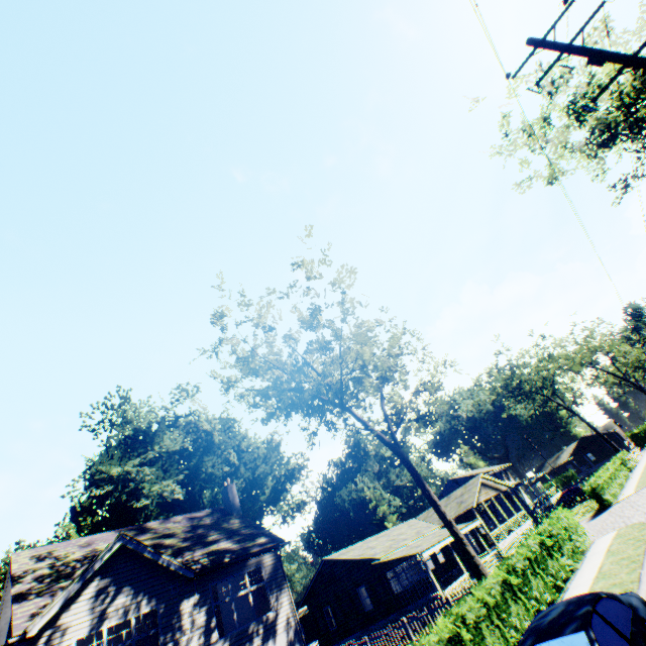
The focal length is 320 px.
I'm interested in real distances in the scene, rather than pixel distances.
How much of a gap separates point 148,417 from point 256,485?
2103cm

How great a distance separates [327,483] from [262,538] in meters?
60.9

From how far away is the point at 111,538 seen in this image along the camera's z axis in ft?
57.2

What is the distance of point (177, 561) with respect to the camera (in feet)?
46.7

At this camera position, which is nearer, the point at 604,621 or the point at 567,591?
the point at 604,621

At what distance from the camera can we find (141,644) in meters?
12.4

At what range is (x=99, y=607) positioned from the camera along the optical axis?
1233 cm

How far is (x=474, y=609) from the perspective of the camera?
9.47 metres

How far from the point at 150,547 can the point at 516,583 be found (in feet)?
48.0

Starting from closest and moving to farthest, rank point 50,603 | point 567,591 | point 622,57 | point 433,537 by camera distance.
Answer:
1. point 622,57
2. point 50,603
3. point 567,591
4. point 433,537

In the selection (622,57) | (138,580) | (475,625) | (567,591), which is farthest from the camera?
(138,580)

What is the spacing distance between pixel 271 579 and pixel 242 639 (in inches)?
102

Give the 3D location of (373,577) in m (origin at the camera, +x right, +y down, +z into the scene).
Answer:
(4.13, 20.64, 26.16)

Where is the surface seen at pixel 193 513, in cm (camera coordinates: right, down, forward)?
(-855, 1255, 2130)

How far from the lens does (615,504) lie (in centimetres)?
2395

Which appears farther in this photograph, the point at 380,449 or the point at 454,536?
the point at 380,449

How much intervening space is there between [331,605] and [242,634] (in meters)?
18.9

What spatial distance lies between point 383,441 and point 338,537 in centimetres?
5363

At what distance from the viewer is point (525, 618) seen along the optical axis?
34.4ft

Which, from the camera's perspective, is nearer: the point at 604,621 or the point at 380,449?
the point at 604,621

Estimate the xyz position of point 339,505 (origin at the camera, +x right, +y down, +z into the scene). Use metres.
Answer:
(3.45, 37.76, 66.94)

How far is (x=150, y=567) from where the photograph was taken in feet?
46.1

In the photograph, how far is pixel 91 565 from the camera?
41.3ft
